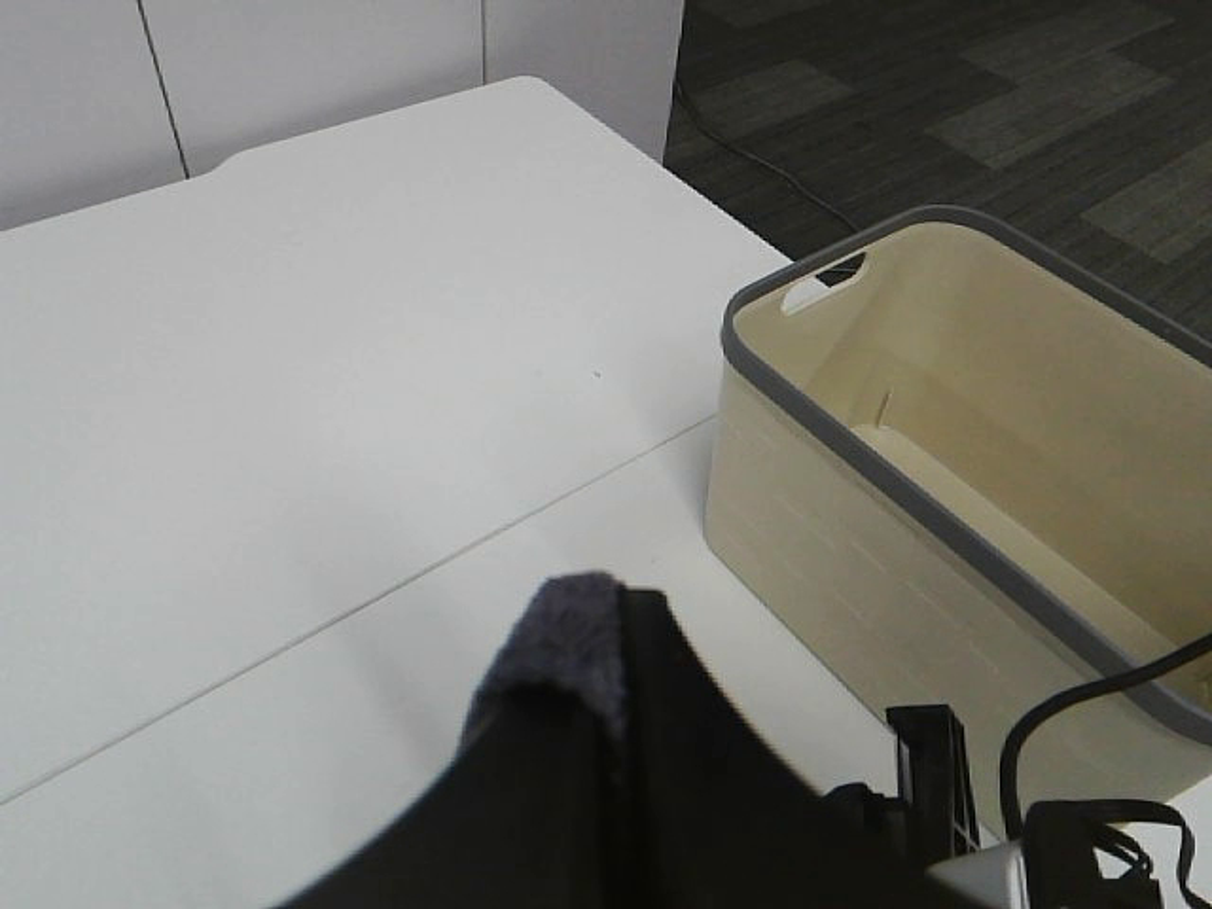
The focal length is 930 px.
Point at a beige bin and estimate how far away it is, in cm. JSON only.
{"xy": [961, 491], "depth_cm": 75.5}
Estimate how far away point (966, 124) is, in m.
2.737
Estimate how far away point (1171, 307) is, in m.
2.181
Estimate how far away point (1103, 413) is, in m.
0.639
